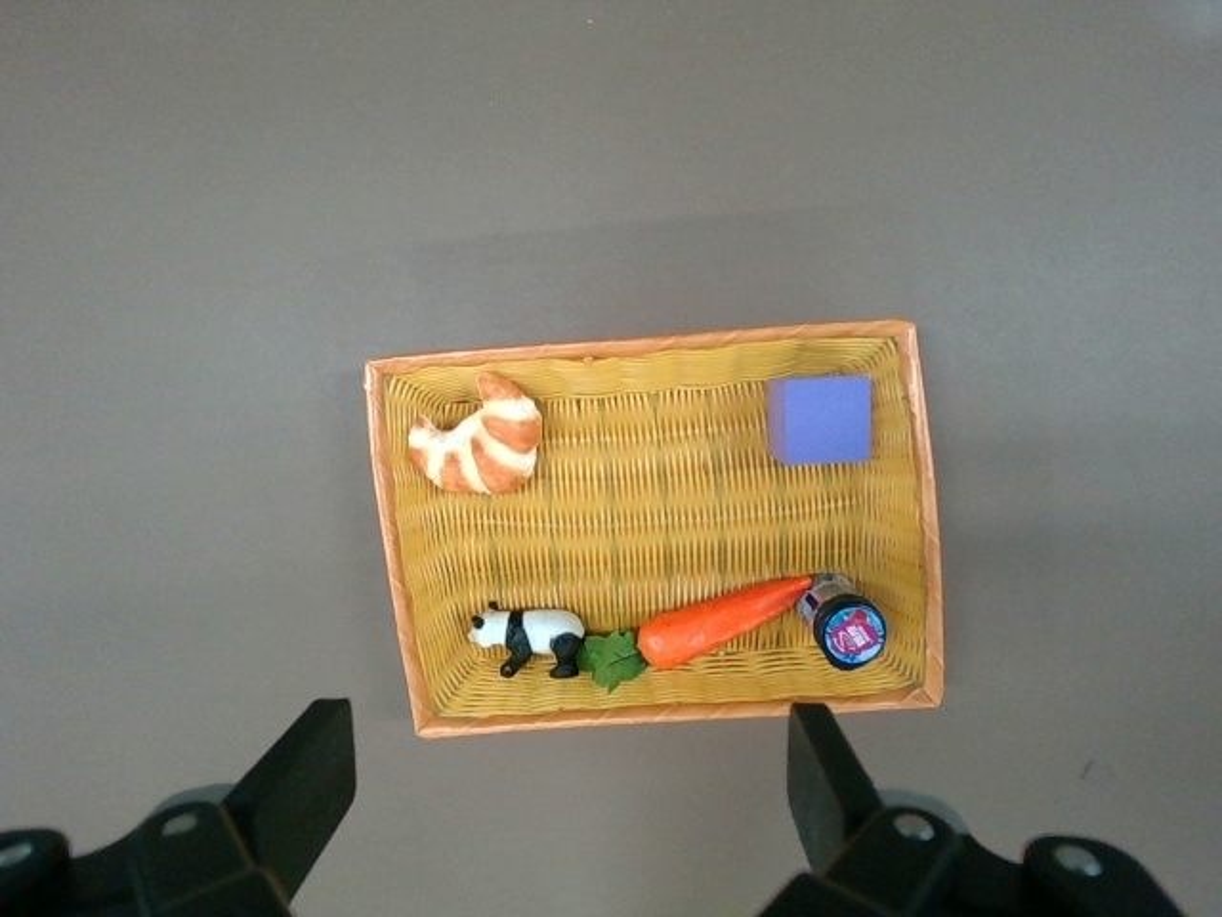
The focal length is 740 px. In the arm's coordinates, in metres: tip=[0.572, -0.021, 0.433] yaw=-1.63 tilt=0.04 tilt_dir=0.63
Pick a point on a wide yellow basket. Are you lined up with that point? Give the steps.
Wide yellow basket: at (655, 507)
Going straight down, the gripper lands at: (620, 515)
Gap right in the picture: about 0.029 m
Gap up in the picture: about 0.007 m
Picture right, in the arm's axes = (cos(yaw), sin(yaw)) = (cos(-1.63), sin(-1.63)) = (-0.059, -0.998)
Picture up, in the arm's axes = (-sin(yaw), cos(yaw)) = (0.998, -0.059)
Move = gap right * picture right + gap up * picture up = 0.029 * (-0.059, -0.998) + 0.007 * (0.998, -0.059) = (0.005, -0.029) m
Goal = tip + move = (0.572, -0.021) + (0.005, -0.029) = (0.577, -0.050) m
Length of the move = sqrt(0.005^2 + (-0.029)^2) = 0.029 m
Lined up (within 0.02 m)? 0.029 >= 0.02, so no
